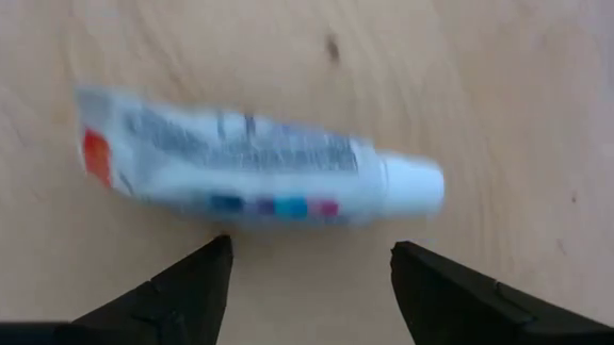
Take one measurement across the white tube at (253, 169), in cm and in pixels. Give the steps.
Real span ≈ 2.9 cm
Endpoints: (244, 220), (264, 117)
Apparent span = √((264 − 244)² + (220 − 117)²) = 105 px
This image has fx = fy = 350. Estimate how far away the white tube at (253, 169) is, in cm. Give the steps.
Depth = focal length × real span / apparent span = 350 × 2.9 / 105 = 9.7 cm
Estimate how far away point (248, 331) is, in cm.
11.7
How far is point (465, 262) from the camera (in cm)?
13.0
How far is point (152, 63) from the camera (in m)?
0.092
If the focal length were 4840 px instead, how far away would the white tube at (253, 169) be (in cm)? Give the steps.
Depth = focal length × real span / apparent span = 4840 × 2.9 / 105 = 133.7 cm
